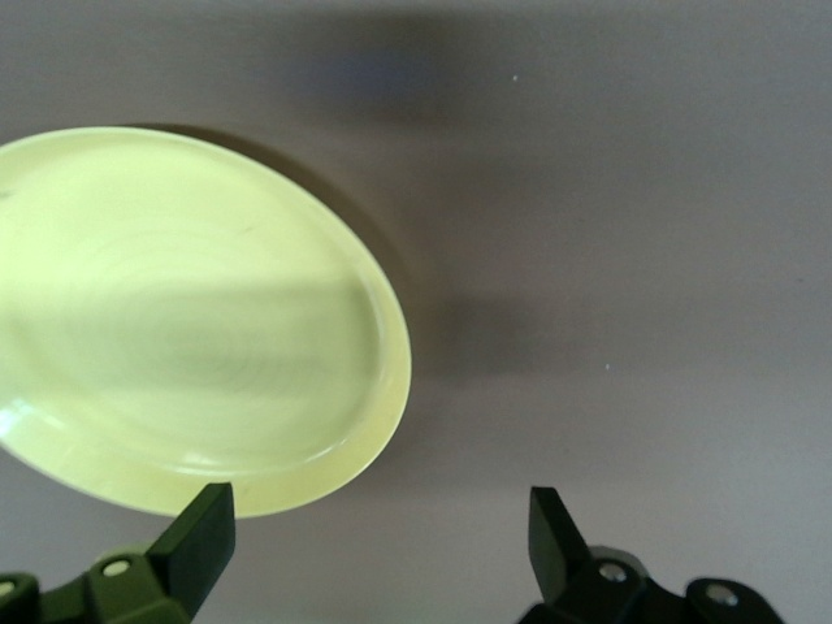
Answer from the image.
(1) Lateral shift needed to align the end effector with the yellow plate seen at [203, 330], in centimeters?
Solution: Left 7.9 centimeters
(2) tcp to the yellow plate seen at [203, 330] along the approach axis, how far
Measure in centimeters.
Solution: 5.4 centimeters
